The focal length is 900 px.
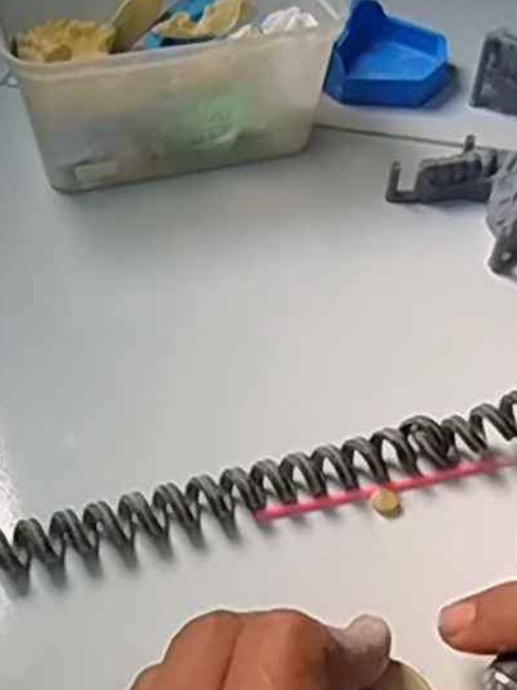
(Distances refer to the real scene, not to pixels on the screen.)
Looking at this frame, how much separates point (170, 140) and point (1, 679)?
25.5cm

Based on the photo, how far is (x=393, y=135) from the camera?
475 millimetres

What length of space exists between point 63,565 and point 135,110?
8.54 inches

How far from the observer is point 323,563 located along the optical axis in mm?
295

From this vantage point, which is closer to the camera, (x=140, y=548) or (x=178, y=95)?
(x=140, y=548)

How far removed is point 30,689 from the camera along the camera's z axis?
0.260 meters

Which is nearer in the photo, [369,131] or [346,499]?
[346,499]

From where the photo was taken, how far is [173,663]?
0.214 meters

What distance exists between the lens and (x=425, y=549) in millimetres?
299

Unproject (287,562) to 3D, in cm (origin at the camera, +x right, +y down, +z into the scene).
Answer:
(0.9, 7.1, 29.4)

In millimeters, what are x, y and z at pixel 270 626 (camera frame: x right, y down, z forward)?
(3, 65, 208)

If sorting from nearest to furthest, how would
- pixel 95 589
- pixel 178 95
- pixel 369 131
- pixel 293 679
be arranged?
pixel 293 679 → pixel 95 589 → pixel 178 95 → pixel 369 131

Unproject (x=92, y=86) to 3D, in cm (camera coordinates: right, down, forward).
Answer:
(-7.3, -11.4, 39.5)

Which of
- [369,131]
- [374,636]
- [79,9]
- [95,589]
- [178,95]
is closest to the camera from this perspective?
[374,636]

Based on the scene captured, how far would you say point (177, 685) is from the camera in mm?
208

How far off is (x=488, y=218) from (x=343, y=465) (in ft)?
0.551

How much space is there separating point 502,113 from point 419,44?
0.071 meters

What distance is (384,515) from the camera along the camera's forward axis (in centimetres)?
30.6

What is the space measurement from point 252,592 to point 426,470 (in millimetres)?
78

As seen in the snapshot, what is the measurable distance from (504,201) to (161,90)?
167 mm

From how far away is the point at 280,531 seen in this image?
30.1 centimetres

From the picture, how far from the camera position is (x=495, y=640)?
0.246 meters
